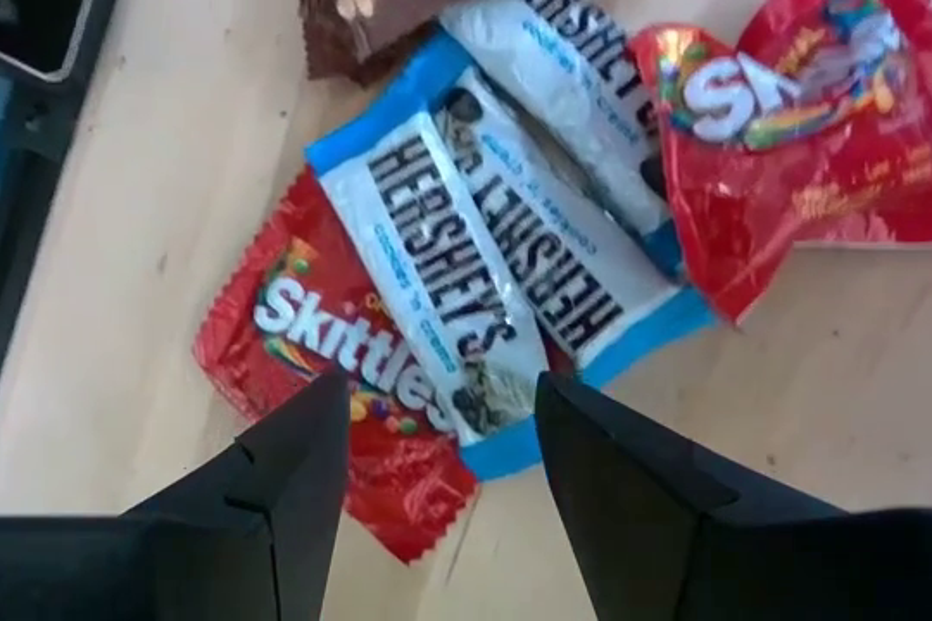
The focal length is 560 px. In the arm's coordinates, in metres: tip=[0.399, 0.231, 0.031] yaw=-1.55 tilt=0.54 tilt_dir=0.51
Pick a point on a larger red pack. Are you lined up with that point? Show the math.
Larger red pack: at (808, 112)
Where the gripper would land: (470, 397)
Gap right in the image ≈ 0.065 m
Gap up in the image ≈ 0.053 m
Image right, in the arm's axes = (cos(yaw), sin(yaw)) = (cos(-1.55), sin(-1.55)) = (0.021, -1.000)
Image up, in the arm's axes = (-sin(yaw), cos(yaw)) = (1.000, 0.021)
Move = gap right * image right + gap up * image up = 0.065 * (0.021, -1.000) + 0.053 * (1.000, 0.021) = (0.054, -0.064) m
New position = tip + move = (0.399, 0.231) + (0.054, -0.064) = (0.453, 0.167) m
Length of the move = sqrt(0.054^2 + (-0.064)^2) = 0.084 m
Lined up (within 0.02 m)? 0.084 >= 0.02, so no
